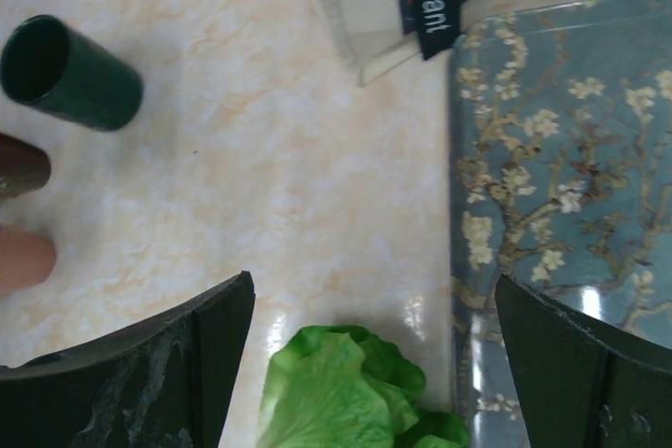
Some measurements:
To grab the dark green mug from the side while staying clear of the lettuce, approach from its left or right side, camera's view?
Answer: left
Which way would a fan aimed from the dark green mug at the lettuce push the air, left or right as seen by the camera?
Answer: right
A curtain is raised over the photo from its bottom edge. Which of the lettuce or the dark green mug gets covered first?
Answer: the lettuce
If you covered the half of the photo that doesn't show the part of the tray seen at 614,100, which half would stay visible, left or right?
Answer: right
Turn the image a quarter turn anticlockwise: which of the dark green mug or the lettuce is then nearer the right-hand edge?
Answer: the lettuce
